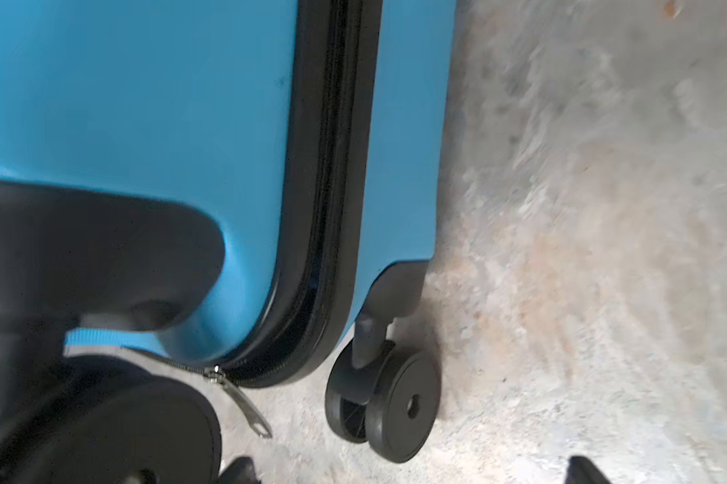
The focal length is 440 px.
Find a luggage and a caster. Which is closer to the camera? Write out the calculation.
Luggage: at (118, 113), depth: about 10.9 cm
Caster: at (381, 401), depth: about 23.3 cm
Compare the depths: 10.9 < 23.3
Closer to the camera: luggage
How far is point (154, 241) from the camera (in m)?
0.120
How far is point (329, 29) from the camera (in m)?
0.154
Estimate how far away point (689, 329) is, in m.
0.197
